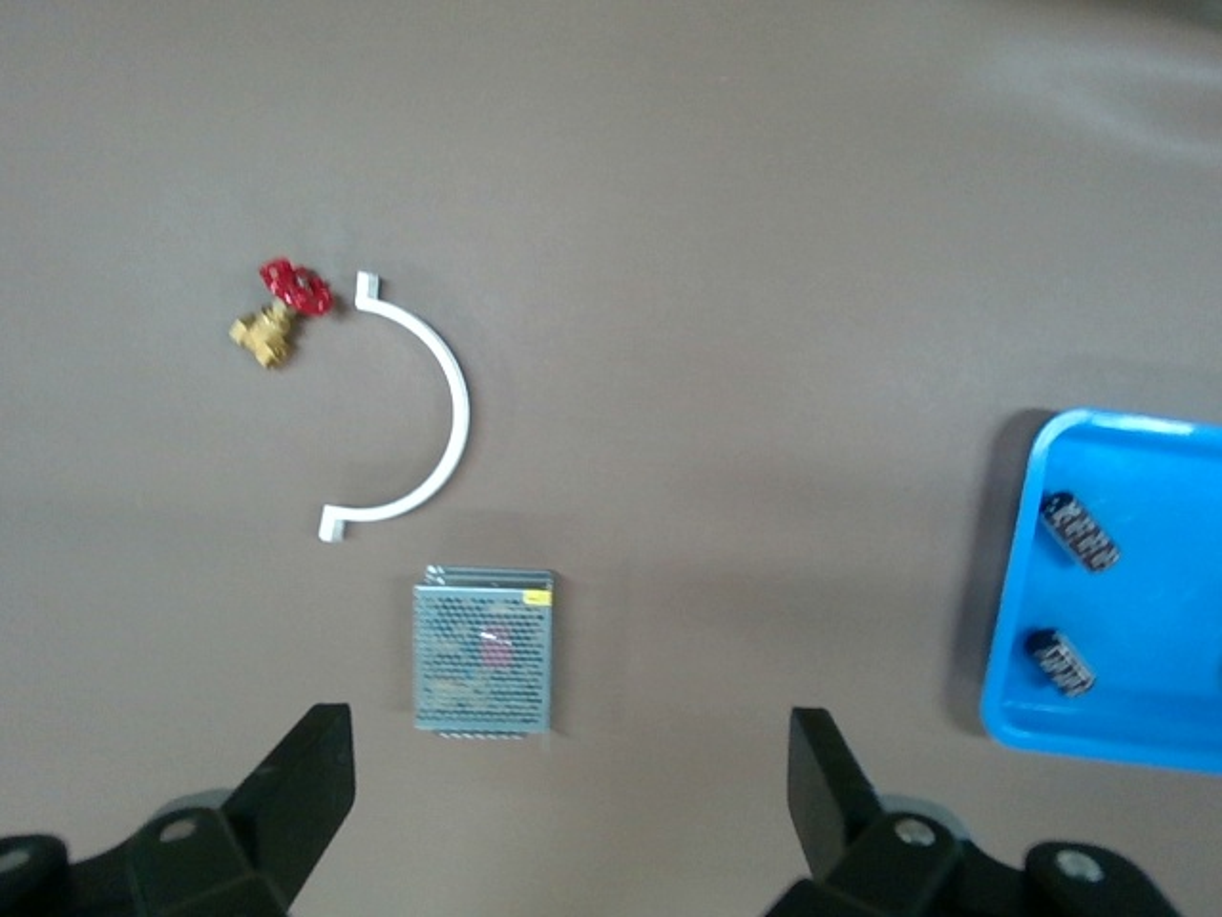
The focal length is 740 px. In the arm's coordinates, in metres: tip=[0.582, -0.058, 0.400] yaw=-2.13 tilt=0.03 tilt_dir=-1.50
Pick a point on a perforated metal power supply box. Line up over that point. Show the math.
Perforated metal power supply box: pixel (482, 631)
Where the gripper would land: (592, 510)
Gap right in the image ≈ -0.084 m
Gap up in the image ≈ -0.083 m
Image right, in the arm's axes = (cos(yaw), sin(yaw)) = (cos(-2.13), sin(-2.13)) = (-0.531, -0.848)
Image up, in the arm's axes = (-sin(yaw), cos(yaw)) = (0.848, -0.531)
Move = gap right * image right + gap up * image up = -0.084 * (-0.531, -0.848) + (-0.083) * (0.848, -0.531) = (-0.026, 0.115) m
Goal = tip + move = (0.582, -0.058) + (-0.026, 0.115) = (0.556, 0.057) m
Distance to move = sqrt((-0.026)^2 + 0.115^2) = 0.118 m
Lined up already (within 0.02 m)? 0.118 >= 0.02, so no
